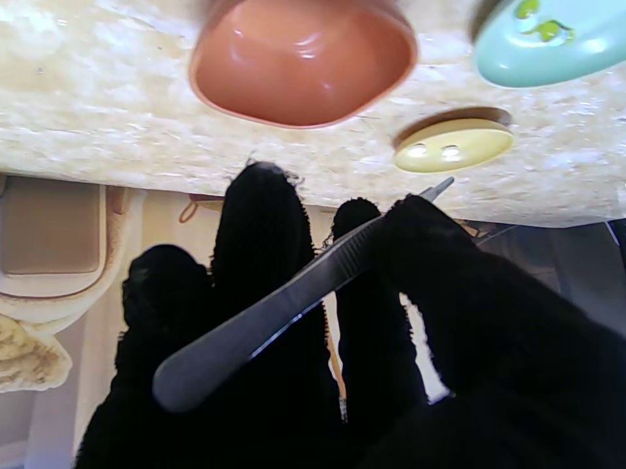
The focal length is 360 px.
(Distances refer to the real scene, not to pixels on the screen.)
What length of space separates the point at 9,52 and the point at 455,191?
512 millimetres

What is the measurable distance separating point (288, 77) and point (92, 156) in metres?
0.233

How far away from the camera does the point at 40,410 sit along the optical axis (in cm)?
30.7

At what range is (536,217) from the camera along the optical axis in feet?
2.570

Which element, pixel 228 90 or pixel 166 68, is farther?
pixel 166 68

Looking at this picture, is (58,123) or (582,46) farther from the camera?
(58,123)

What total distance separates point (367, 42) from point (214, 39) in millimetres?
73

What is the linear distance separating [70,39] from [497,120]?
307 millimetres

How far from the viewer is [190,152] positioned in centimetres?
33.6

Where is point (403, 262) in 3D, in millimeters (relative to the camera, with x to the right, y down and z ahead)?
(23, 7, 90)

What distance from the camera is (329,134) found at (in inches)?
12.42

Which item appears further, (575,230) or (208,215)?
(575,230)

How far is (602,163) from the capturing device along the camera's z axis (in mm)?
437

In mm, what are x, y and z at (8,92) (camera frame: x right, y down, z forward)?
(-194, -90, 223)

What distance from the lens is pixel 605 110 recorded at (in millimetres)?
295

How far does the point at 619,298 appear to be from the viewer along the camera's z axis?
825 mm

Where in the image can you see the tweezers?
(277, 313)

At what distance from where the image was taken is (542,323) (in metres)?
0.067
